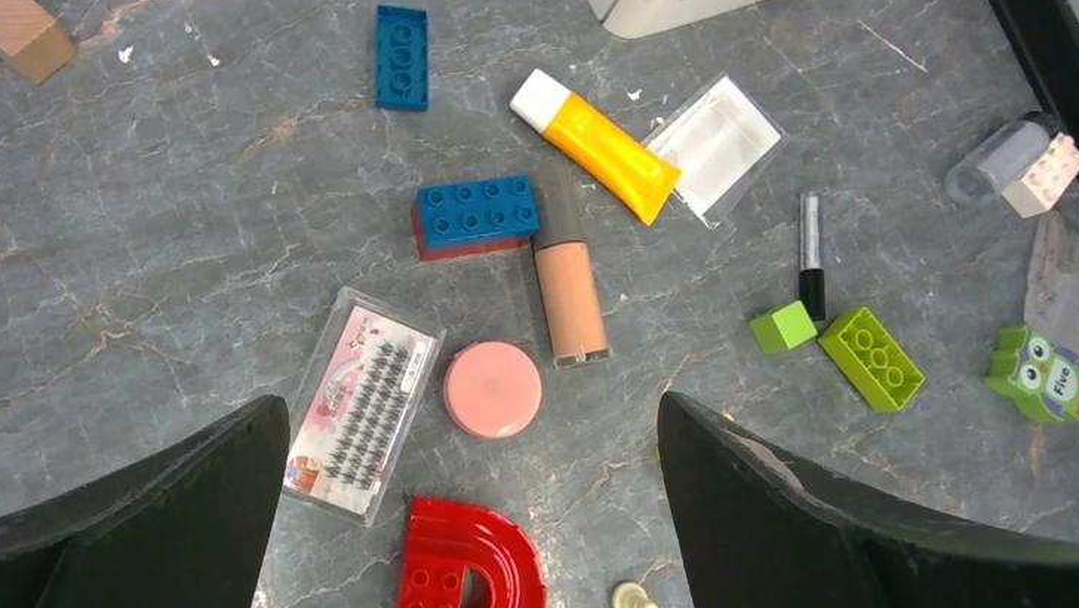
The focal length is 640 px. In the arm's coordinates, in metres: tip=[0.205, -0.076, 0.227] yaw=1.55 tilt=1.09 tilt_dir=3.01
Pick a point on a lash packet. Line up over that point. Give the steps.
Lash packet: at (363, 405)
Where the gripper would land: (393, 438)
Error right in the image: about -0.017 m
Error up in the image: about 0.019 m
Image right, in the arm's axes = (cos(yaw), sin(yaw)) = (cos(1.55), sin(1.55)) = (0.021, 1.000)
Image up, in the arm's axes = (-sin(yaw), cos(yaw)) = (-1.000, 0.021)
Move = error right * image right + error up * image up = -0.017 * (0.021, 1.000) + 0.019 * (-1.000, 0.021) = (-0.019, -0.017) m
Target = tip + move = (0.205, -0.076) + (-0.019, -0.017) = (0.186, -0.093) m
Distance to move = sqrt((-0.019)^2 + (-0.017)^2) = 0.025 m
Already lined up (within 0.02 m)? 0.025 >= 0.02, so no
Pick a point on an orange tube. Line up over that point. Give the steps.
Orange tube: at (603, 147)
Where the gripper would land: (393, 438)
Error right in the image: about 0.125 m
Error up in the image: about 0.178 m
Image right, in the arm's axes = (cos(yaw), sin(yaw)) = (cos(1.55), sin(1.55)) = (0.021, 1.000)
Image up, in the arm's axes = (-sin(yaw), cos(yaw)) = (-1.000, 0.021)
Move = error right * image right + error up * image up = 0.125 * (0.021, 1.000) + 0.178 * (-1.000, 0.021) = (-0.175, 0.129) m
Target = tip + move = (0.205, -0.076) + (-0.175, 0.129) = (0.030, 0.053) m
Distance to move = sqrt((-0.175)^2 + 0.129^2) = 0.217 m
Already lined up (within 0.02 m)? 0.217 >= 0.02, so no
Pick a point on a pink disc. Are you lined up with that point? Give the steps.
Pink disc: at (492, 389)
Where the gripper would land: (393, 438)
Error right in the image: about 0.053 m
Error up in the image: about 0.027 m
Image right, in the arm's axes = (cos(yaw), sin(yaw)) = (cos(1.55), sin(1.55)) = (0.021, 1.000)
Image up, in the arm's axes = (-sin(yaw), cos(yaw)) = (-1.000, 0.021)
Move = error right * image right + error up * image up = 0.053 * (0.021, 1.000) + 0.027 * (-1.000, 0.021) = (-0.026, 0.054) m
Target = tip + move = (0.205, -0.076) + (-0.026, 0.054) = (0.179, -0.022) m
Distance to move = sqrt((-0.026)^2 + 0.054^2) = 0.060 m
Lined up (within 0.02 m)? 0.060 >= 0.02, so no
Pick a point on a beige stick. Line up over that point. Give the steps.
Beige stick: at (571, 291)
Where the gripper would land: (393, 438)
Error right in the image: about 0.097 m
Error up in the image: about 0.083 m
Image right, in the arm's axes = (cos(yaw), sin(yaw)) = (cos(1.55), sin(1.55)) = (0.021, 1.000)
Image up, in the arm's axes = (-sin(yaw), cos(yaw)) = (-1.000, 0.021)
Move = error right * image right + error up * image up = 0.097 * (0.021, 1.000) + 0.083 * (-1.000, 0.021) = (-0.081, 0.099) m
Target = tip + move = (0.205, -0.076) + (-0.081, 0.099) = (0.124, 0.023) m
Distance to move = sqrt((-0.081)^2 + 0.099^2) = 0.128 m
Already lined up (within 0.02 m)? 0.128 >= 0.02, so no
